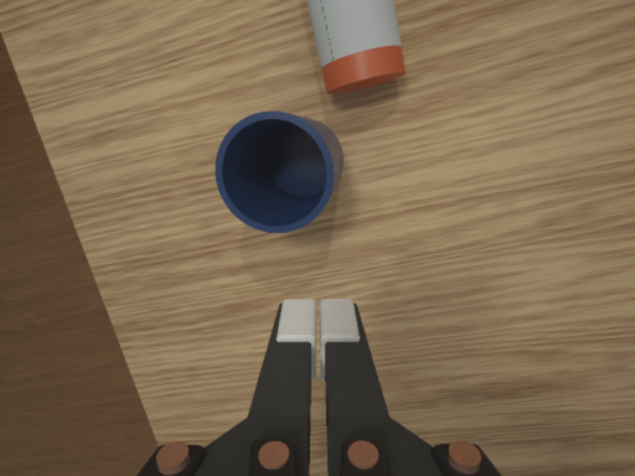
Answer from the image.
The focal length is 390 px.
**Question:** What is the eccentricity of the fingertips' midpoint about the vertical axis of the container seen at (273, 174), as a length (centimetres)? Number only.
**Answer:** 4.5

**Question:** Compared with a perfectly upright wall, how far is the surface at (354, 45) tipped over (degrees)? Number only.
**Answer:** 84

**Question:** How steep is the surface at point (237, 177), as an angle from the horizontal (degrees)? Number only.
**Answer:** 90

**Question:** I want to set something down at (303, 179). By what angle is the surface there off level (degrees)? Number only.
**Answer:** 0

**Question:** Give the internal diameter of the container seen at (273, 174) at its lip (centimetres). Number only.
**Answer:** 5.5

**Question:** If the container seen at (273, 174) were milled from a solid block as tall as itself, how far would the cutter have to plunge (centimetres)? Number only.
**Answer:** 9.4

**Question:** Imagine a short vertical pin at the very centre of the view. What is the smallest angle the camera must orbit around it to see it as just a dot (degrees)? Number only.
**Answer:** 17

